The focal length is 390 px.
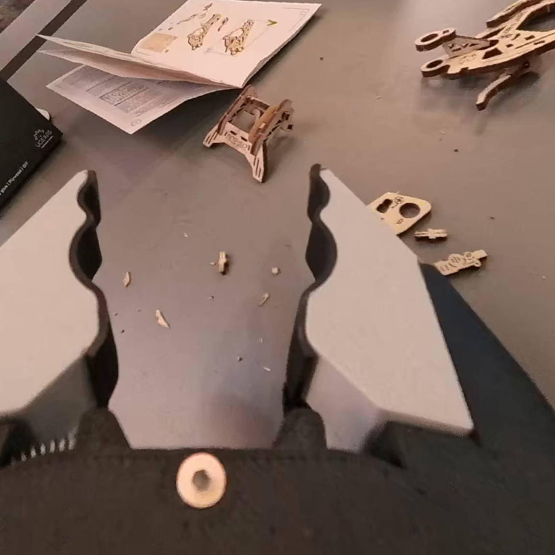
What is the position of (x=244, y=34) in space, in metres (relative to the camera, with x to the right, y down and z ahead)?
(-0.025, -0.187, 0.273)

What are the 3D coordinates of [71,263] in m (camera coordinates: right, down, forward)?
(-0.047, -0.003, 0.082)

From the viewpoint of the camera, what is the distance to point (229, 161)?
0.229 meters

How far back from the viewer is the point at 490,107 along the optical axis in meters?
0.195

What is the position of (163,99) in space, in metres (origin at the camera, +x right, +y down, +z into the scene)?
(-0.072, -0.113, 0.223)

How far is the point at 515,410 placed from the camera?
73mm

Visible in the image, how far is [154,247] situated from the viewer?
218 mm

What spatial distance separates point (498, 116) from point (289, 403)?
0.520 feet

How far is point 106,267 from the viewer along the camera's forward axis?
0.728ft

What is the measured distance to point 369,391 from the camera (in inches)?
2.80

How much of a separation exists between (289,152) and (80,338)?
17.6cm

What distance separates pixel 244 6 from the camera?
0.297 m

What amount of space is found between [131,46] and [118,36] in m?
0.041

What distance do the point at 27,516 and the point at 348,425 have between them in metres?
0.049

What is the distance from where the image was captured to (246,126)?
0.240 metres

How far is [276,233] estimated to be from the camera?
0.199m
